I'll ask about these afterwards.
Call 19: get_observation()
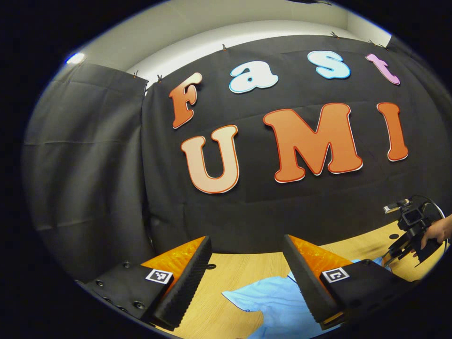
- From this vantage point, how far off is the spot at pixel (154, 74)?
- ~0.990 m.
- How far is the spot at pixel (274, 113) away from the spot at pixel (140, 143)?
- ~0.805 m.
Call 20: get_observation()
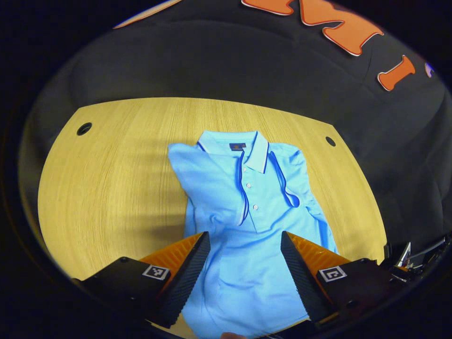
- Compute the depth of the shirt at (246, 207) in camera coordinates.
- ~0.256 m.
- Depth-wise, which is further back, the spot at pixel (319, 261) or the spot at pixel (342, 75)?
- The spot at pixel (342, 75).
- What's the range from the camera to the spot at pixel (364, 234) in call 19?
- ~0.407 m.
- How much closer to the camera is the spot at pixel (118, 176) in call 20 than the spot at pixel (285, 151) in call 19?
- 0.294 m.
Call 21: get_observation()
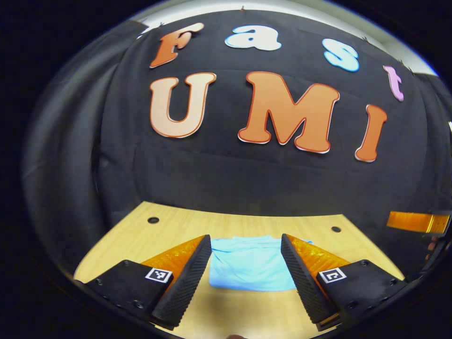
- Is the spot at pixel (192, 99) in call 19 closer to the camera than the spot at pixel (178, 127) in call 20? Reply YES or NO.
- NO.
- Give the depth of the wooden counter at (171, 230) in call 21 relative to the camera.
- ~0.527 m.
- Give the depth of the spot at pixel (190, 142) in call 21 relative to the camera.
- ~0.568 m.
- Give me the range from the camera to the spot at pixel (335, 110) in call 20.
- ~0.440 m.
